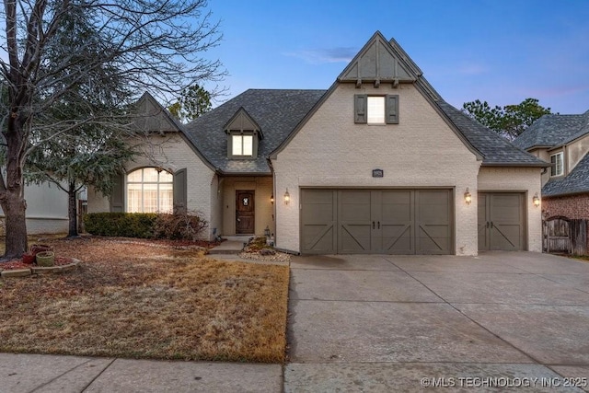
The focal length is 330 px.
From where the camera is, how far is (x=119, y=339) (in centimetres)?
384

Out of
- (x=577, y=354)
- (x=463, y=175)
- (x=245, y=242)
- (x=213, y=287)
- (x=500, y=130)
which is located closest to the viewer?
(x=577, y=354)

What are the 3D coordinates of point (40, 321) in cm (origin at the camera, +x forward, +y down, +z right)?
(437, 165, -336)

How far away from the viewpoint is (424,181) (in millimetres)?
11219

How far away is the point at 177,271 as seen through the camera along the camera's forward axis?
25.6ft

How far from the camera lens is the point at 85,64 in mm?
7574

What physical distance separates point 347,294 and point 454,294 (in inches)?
80.8

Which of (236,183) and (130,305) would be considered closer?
(130,305)

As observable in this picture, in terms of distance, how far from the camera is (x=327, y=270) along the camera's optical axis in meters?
8.68

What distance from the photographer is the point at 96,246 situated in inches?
423

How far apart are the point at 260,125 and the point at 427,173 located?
9.04 meters

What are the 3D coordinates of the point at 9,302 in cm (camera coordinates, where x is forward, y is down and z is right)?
(513, 164, -441)

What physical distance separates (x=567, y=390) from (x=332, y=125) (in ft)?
30.8

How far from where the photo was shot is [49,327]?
4180mm

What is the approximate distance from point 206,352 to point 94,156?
11.0m

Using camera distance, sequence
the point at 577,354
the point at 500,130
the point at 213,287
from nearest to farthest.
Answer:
the point at 577,354 → the point at 213,287 → the point at 500,130

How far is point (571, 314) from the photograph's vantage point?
206 inches

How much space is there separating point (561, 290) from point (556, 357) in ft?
13.5

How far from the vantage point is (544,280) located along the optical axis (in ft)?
25.4

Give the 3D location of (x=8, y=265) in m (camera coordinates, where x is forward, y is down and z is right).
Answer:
(6.96, 1.45, -6.00)

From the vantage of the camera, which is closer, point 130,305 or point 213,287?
point 130,305

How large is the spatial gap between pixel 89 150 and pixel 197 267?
6603 millimetres

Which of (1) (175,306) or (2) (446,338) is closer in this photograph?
(2) (446,338)
